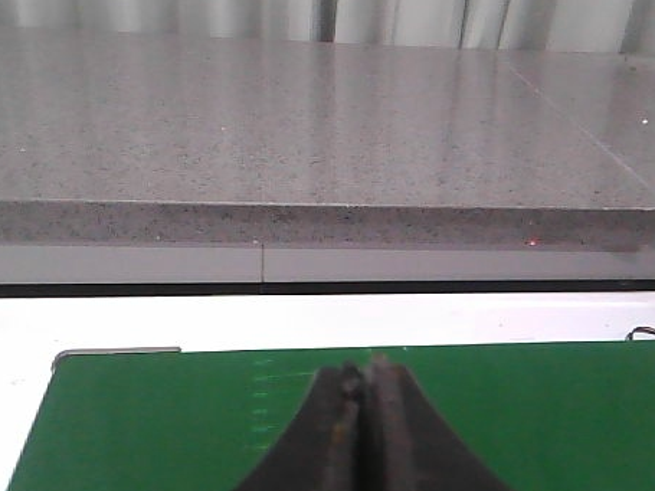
Distance of the point at [549, 393] from the lens (cm)? Digits only.
44.6
I need to know: is the point at [406, 0] over 60 cm from the camera?
yes
Is the point at [343, 6] out past 300 cm from the camera?
no
Which lies at a shorter distance from the camera: the point at [68, 215] or the point at [608, 405]?
point at [608, 405]
